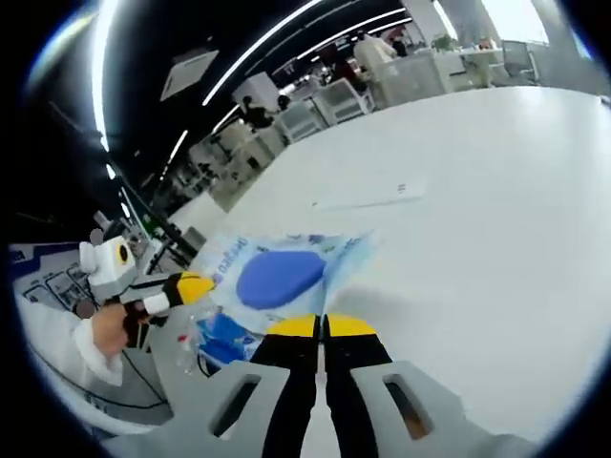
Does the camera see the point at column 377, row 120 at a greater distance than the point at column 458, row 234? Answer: Yes.
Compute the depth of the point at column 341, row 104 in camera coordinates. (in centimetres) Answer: 220.3
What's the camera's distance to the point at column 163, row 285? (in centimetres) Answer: 18.5
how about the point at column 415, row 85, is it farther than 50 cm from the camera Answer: Yes.
